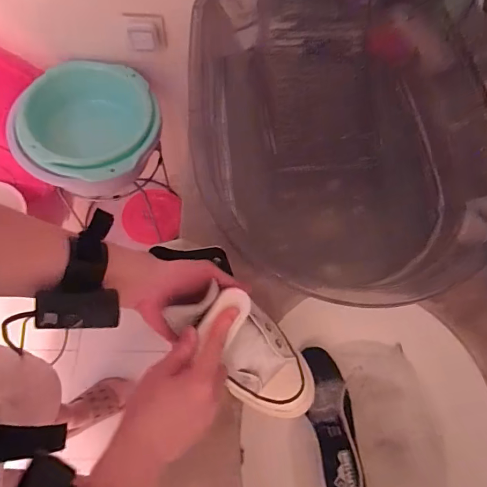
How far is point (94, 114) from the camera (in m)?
0.947
